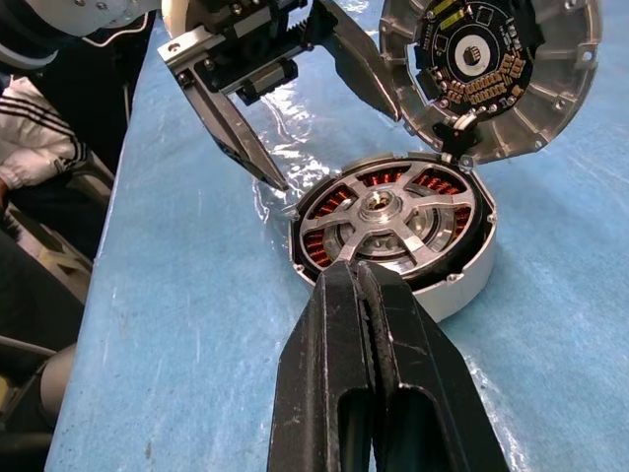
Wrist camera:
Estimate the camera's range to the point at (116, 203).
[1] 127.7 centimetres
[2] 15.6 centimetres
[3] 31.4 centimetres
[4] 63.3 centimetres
3
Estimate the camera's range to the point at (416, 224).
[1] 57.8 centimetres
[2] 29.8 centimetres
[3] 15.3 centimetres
3
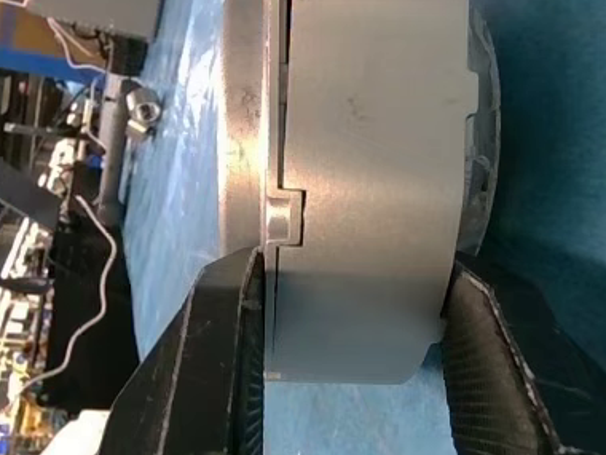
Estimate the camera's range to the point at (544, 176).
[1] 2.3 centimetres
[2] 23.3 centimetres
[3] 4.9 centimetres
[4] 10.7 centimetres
4
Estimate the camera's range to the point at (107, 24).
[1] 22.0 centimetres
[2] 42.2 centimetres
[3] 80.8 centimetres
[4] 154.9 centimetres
3
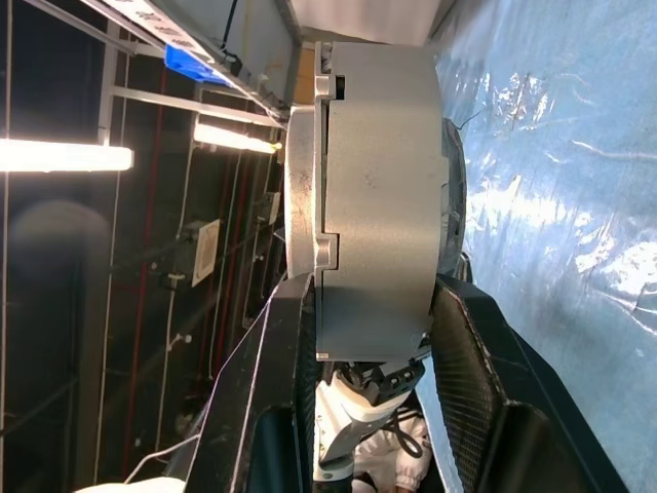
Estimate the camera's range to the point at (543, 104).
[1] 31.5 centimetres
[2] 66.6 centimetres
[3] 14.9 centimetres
1
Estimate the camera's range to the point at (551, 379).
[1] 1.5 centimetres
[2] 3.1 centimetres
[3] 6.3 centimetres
3
